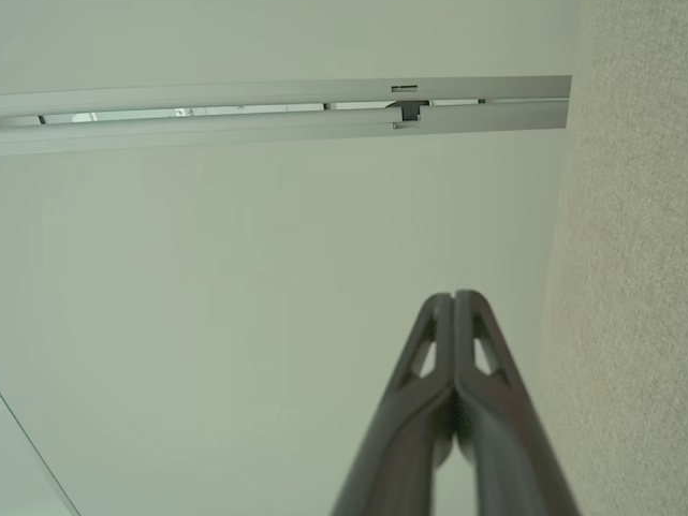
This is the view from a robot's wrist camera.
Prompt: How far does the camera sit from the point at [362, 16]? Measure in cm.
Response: 61.2 cm.

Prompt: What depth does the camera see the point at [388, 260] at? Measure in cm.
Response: 76.5 cm.

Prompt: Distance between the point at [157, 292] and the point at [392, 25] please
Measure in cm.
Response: 48.7 cm.

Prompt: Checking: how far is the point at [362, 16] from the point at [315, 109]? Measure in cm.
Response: 12.3 cm.

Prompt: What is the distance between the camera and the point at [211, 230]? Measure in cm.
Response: 74.9 cm.

